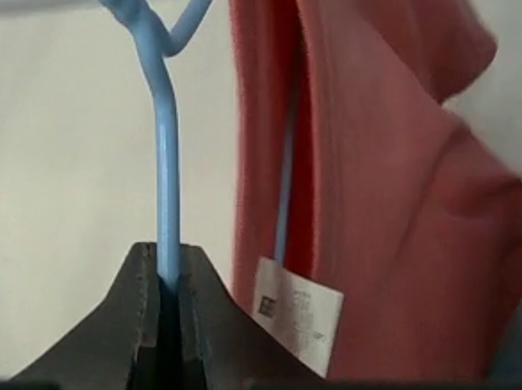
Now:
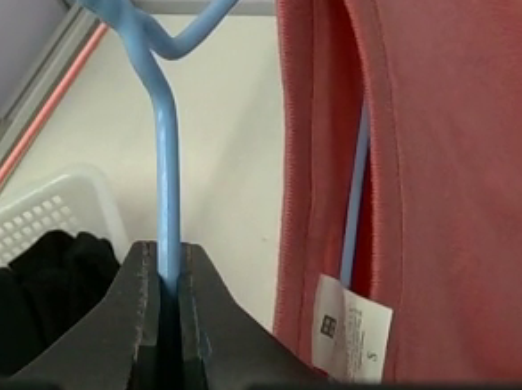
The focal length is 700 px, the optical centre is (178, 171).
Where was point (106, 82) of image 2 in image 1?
out of view
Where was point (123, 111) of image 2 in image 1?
out of view
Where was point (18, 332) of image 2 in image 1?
out of view
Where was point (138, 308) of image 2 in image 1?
on the gripper
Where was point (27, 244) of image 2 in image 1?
out of view
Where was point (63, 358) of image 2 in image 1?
on the gripper
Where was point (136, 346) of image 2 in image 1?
on the gripper
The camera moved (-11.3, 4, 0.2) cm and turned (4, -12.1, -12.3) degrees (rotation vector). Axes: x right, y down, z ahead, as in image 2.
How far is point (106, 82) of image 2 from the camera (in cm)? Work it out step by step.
Same point in image 1: out of view, so can't triangulate
Depth ≈ 85.0 cm
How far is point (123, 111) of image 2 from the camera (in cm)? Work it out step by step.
Same point in image 1: out of view, so can't triangulate
Depth ≈ 80.4 cm
